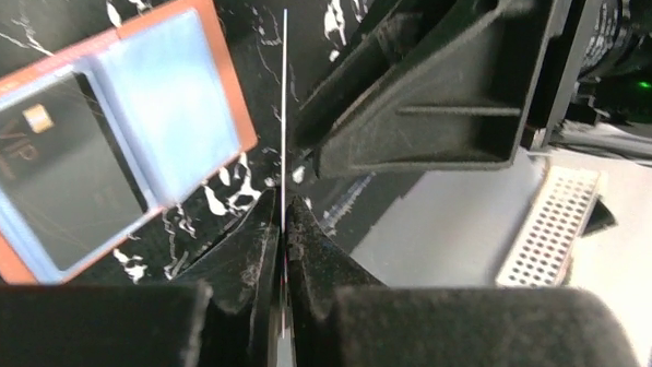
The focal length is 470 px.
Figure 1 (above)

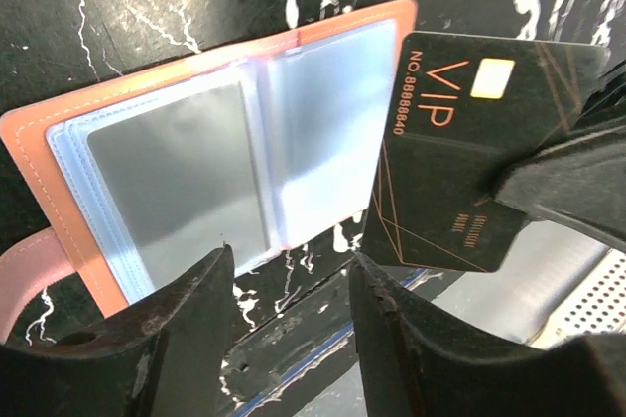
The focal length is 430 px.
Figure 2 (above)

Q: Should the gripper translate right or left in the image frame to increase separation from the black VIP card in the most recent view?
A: left
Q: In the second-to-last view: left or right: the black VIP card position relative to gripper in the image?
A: left
